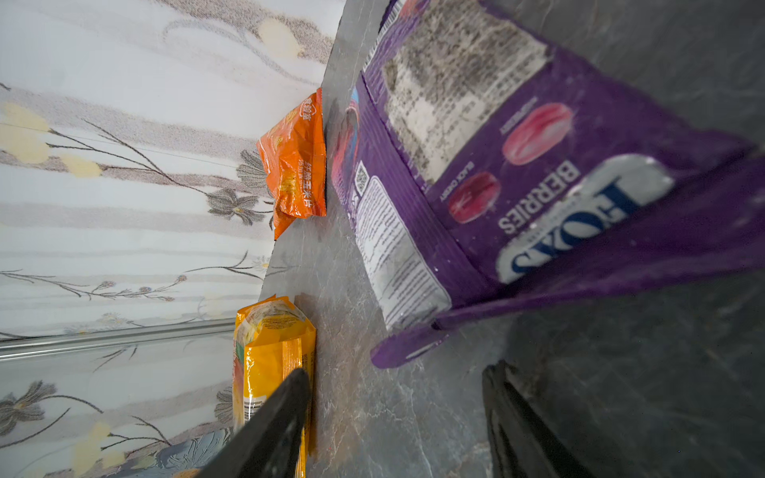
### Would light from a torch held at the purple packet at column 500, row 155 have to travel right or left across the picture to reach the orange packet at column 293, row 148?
left

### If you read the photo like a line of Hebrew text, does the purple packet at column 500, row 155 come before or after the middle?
before

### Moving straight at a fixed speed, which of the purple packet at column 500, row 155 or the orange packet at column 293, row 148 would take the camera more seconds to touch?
the orange packet

